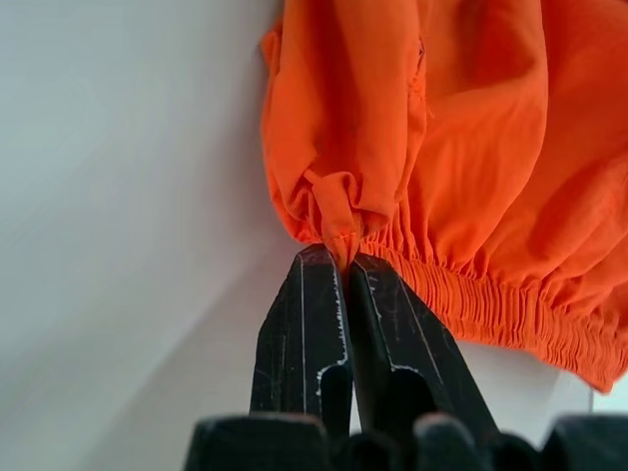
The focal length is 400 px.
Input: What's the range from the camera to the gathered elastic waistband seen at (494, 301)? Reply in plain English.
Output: From where the picture was taken, the gathered elastic waistband seen at (494, 301) is about 137 mm away.
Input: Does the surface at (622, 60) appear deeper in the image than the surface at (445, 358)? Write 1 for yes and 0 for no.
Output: 1
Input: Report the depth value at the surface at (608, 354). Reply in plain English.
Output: The image puts the surface at (608, 354) at a depth of 162 mm.
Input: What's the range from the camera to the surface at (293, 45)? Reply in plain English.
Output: In camera coordinates, the surface at (293, 45) has a depth of 105 mm.
